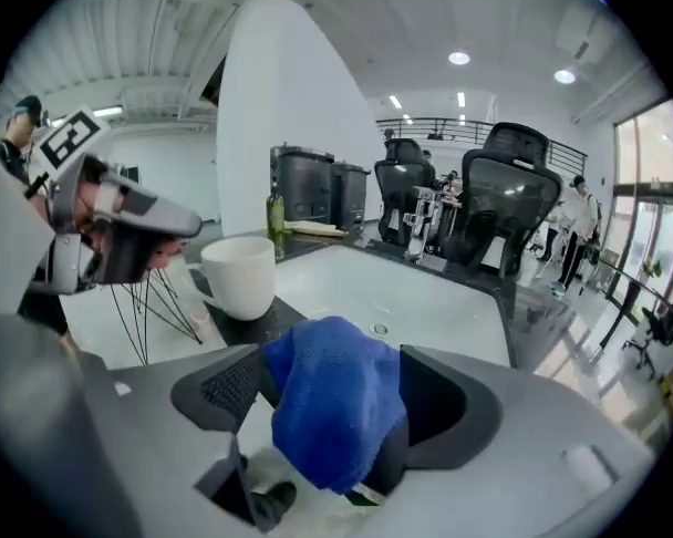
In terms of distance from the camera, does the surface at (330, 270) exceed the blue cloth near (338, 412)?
yes

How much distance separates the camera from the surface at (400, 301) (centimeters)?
Roughly 27.3 centimeters from the viewpoint.

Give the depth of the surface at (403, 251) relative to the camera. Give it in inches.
The camera is 18.5 inches from the surface at (403, 251).

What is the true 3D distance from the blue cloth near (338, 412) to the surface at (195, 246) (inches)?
About 20.9 inches, straight-line.

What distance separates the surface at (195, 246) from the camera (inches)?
Looks like 15.3 inches.

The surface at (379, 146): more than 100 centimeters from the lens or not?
yes

